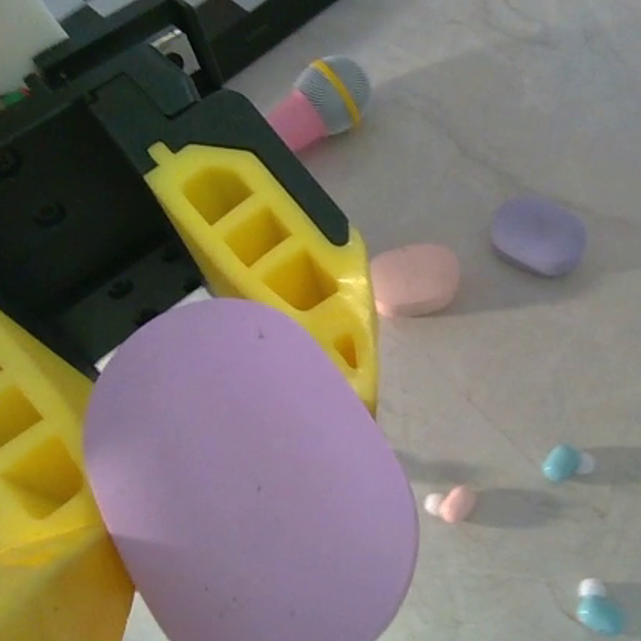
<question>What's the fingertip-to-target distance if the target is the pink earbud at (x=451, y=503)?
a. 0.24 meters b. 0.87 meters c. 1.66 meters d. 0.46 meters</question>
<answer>a.</answer>
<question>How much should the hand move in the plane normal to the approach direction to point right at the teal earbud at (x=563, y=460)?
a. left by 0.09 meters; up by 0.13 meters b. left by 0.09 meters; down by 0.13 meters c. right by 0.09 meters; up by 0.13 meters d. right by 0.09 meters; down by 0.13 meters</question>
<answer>d.</answer>
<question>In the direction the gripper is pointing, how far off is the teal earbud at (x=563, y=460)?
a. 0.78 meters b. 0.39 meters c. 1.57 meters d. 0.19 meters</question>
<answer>d.</answer>
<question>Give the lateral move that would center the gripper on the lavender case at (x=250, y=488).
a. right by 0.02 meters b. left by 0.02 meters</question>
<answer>b.</answer>
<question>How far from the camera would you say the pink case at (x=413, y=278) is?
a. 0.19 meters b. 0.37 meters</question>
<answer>b.</answer>
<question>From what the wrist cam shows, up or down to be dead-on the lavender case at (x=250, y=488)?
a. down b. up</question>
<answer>b.</answer>
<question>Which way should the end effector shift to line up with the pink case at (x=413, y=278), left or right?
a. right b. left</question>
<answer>a.</answer>
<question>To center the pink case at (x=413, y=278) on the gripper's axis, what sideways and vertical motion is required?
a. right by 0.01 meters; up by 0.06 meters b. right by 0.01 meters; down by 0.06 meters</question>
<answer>b.</answer>
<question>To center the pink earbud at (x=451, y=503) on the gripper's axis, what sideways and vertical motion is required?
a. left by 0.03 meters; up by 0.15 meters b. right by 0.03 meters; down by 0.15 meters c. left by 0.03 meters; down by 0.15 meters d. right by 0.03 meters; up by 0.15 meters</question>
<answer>b.</answer>
